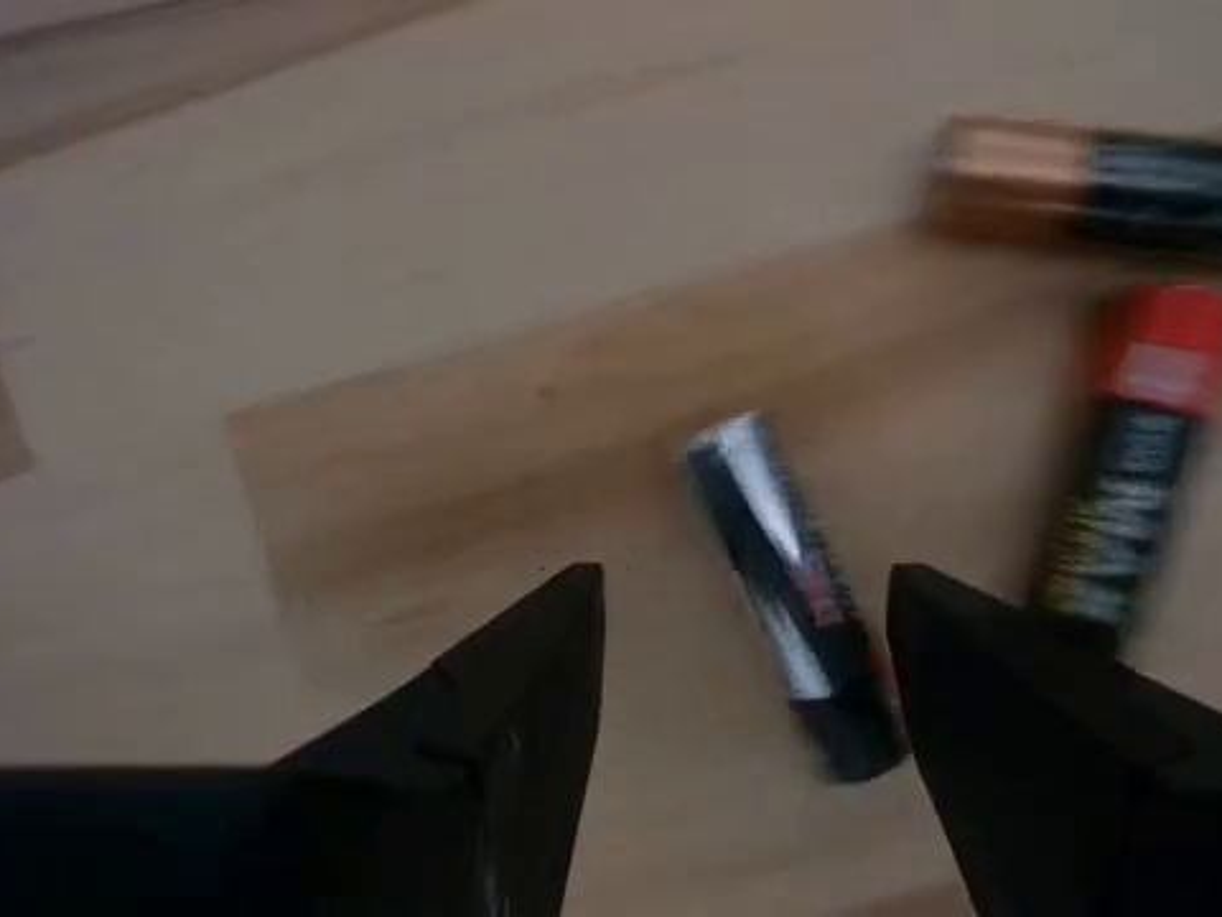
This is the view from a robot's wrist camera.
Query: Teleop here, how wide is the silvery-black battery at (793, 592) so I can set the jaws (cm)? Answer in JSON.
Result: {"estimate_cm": 1.3}
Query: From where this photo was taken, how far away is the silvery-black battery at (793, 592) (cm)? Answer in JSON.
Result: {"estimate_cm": 11.1}
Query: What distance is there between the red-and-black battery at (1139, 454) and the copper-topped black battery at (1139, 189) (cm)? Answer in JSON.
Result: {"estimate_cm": 3.2}
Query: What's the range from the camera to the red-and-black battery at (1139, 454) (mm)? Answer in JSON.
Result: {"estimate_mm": 104}
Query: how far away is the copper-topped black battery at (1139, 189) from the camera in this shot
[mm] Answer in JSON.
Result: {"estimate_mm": 99}
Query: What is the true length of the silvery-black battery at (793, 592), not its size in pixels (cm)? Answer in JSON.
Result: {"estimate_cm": 5.5}
